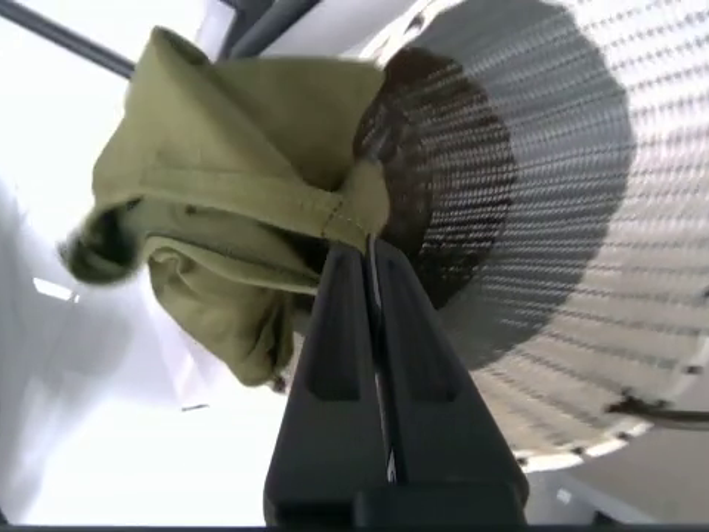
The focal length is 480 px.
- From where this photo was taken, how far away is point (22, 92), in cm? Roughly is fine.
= 51
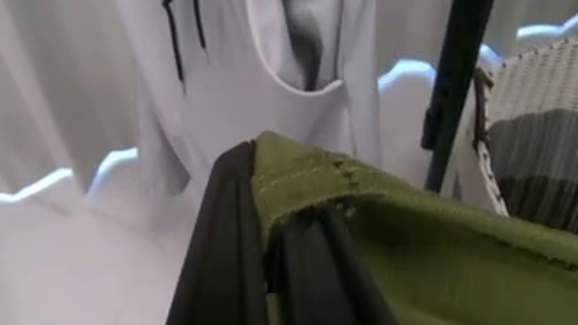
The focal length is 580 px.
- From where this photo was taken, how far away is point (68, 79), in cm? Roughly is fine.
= 121
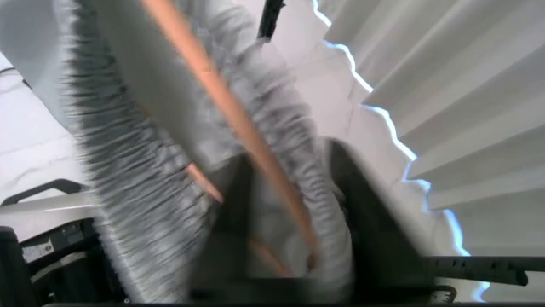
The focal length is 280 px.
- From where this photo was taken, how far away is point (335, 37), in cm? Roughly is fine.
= 143
